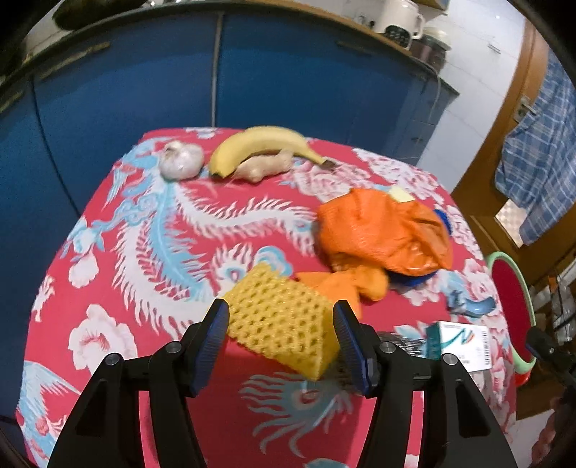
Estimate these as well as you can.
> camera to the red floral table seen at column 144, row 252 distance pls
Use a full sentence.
The camera sees the red floral table seen at column 144, row 252 at a depth of 0.169m.
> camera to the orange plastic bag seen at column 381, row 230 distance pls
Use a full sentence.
The camera sees the orange plastic bag seen at column 381, row 230 at a depth of 0.167m.
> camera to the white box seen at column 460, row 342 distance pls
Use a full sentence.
The camera sees the white box seen at column 460, row 342 at a depth of 0.137m.
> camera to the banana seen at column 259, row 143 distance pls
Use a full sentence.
The camera sees the banana seen at column 259, row 143 at a depth of 0.260m.
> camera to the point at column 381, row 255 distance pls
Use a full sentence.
The camera sees the point at column 381, row 255 at a depth of 0.159m.
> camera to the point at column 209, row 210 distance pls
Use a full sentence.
The camera sees the point at column 209, row 210 at a depth of 0.210m.
